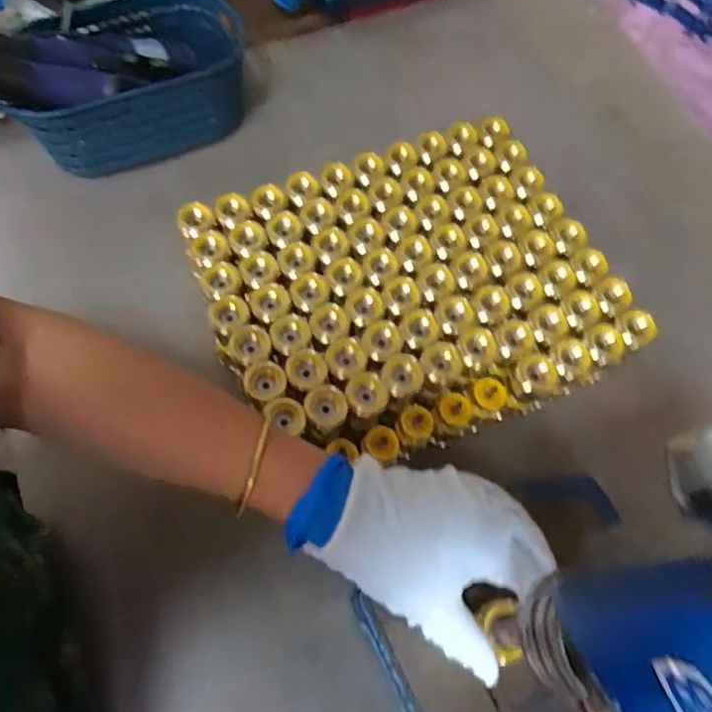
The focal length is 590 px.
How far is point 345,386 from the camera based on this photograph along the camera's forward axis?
442 mm

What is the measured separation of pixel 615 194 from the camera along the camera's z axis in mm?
638

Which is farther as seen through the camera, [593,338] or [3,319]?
[593,338]

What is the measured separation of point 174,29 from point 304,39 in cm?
15.2

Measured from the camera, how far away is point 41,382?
0.315m

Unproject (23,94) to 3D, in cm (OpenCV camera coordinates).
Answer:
(-28.8, -22.6, 49.4)

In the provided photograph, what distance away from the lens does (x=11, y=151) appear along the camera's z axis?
0.574 metres

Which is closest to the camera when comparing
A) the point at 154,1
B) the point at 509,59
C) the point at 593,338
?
the point at 593,338

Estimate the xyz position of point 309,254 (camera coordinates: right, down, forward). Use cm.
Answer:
(-3.8, -8.4, 48.4)

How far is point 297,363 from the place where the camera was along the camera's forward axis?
1.465 ft

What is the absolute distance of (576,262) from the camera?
0.502 meters

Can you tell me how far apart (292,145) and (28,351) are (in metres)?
0.384

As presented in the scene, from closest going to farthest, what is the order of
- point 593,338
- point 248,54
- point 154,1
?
1. point 593,338
2. point 154,1
3. point 248,54

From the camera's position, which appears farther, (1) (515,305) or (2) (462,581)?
(1) (515,305)

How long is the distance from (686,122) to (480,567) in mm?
495

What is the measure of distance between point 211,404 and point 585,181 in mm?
488

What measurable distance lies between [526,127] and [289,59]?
355 millimetres

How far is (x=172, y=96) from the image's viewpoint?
532 millimetres

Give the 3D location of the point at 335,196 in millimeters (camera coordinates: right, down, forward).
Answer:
(-18, -140, 511)

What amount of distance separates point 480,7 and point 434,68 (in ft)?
0.280

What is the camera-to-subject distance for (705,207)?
0.640 metres

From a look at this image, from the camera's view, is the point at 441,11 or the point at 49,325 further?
the point at 441,11

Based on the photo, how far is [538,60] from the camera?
740 millimetres
